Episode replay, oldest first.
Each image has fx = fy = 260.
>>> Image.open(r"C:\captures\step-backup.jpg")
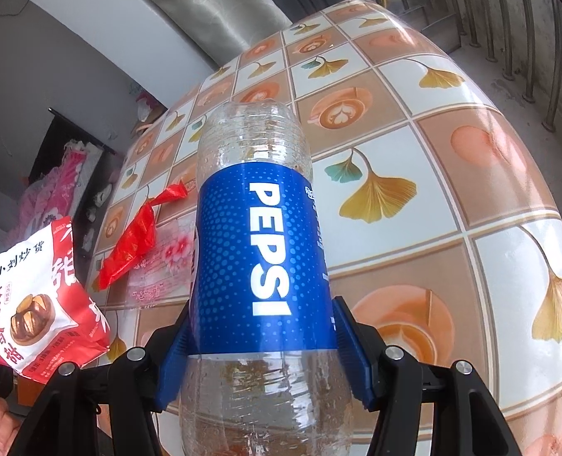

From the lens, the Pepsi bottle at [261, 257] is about 3.4 inches away.
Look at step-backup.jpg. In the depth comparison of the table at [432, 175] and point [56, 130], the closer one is the table at [432, 175].
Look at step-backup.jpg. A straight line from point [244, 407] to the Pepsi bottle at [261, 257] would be 2.0 inches long.
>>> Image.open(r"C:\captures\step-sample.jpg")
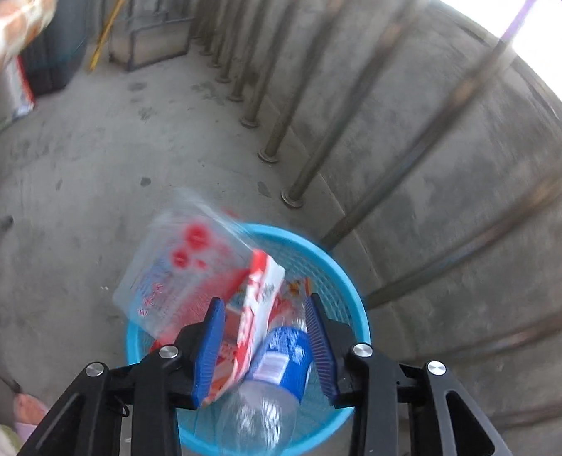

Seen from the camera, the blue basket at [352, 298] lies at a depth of 11.0 inches.
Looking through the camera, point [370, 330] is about 20.1 inches away.
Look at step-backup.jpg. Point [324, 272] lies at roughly 3.9 inches from the camera.
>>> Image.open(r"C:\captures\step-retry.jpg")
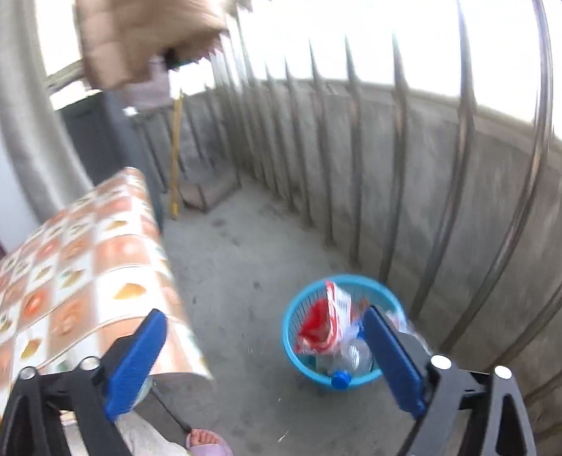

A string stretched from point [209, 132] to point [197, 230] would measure 31.3 inches.
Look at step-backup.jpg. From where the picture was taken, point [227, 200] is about 3.9 inches away.
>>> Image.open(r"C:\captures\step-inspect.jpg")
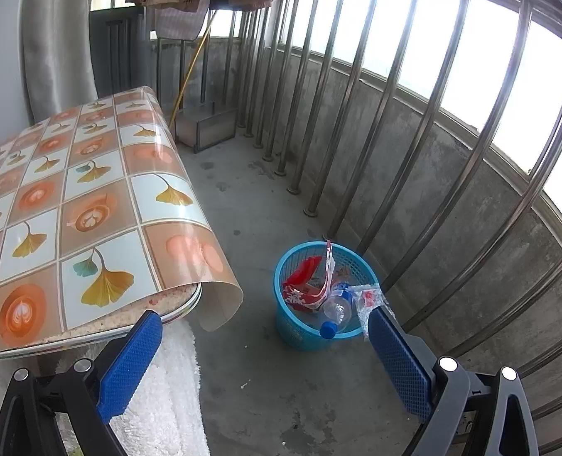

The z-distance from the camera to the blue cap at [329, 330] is 19.5 inches.
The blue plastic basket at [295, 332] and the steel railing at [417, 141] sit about 24.5 inches from each other.
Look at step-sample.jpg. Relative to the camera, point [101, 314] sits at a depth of 14.0 inches.
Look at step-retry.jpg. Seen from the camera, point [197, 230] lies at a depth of 53.8 inches.
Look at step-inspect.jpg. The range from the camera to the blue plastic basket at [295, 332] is 23.5 inches.
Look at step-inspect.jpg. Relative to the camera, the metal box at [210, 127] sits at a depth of 51.2 inches.
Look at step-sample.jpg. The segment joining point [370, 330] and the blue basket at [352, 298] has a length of 11.6 inches.
